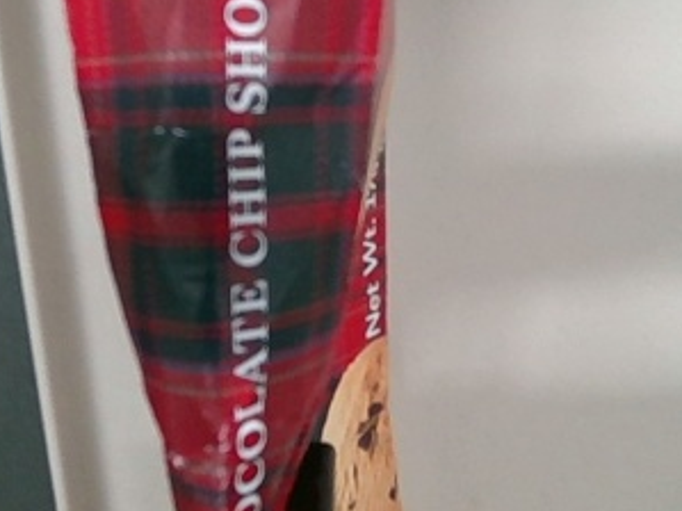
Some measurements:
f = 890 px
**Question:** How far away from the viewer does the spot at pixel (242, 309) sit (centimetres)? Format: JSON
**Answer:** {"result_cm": 10.6}

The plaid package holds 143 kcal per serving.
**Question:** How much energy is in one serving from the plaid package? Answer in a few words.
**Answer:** 143 kcal per serving

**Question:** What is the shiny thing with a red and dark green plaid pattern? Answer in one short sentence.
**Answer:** It is a package of chocolate chip cookies.

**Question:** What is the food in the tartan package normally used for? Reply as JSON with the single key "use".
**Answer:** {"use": "eating as a snack"}

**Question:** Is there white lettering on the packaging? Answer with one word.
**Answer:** Yes

